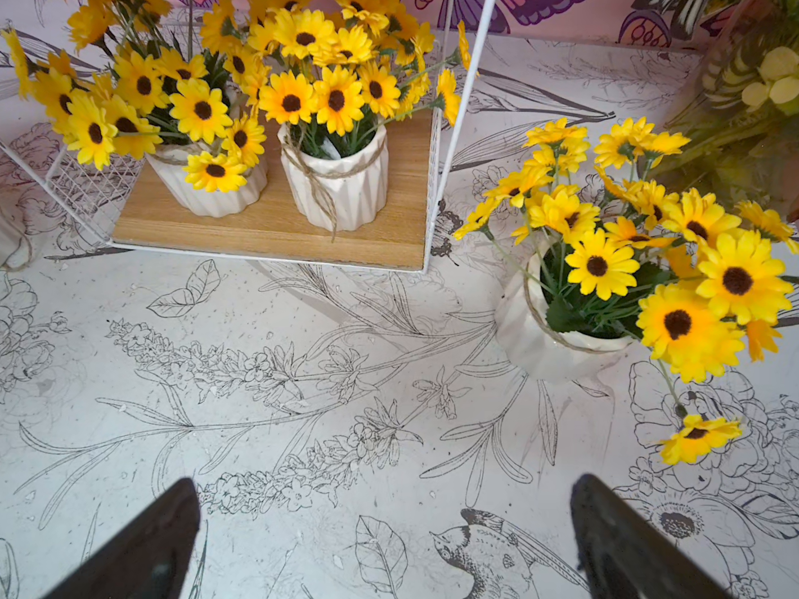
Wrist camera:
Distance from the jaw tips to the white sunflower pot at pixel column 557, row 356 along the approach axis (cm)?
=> ~15.3 cm
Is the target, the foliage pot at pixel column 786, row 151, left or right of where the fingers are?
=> right
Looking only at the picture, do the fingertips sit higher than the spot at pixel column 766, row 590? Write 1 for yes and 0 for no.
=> 1
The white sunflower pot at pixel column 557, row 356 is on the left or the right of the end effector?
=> right
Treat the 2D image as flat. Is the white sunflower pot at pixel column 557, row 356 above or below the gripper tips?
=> above
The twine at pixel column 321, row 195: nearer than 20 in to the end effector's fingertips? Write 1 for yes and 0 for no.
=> 1
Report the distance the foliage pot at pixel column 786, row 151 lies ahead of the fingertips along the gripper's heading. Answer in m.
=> ~0.237 m
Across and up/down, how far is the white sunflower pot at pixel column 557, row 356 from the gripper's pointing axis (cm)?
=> 11.8 cm to the right; 7.2 cm down
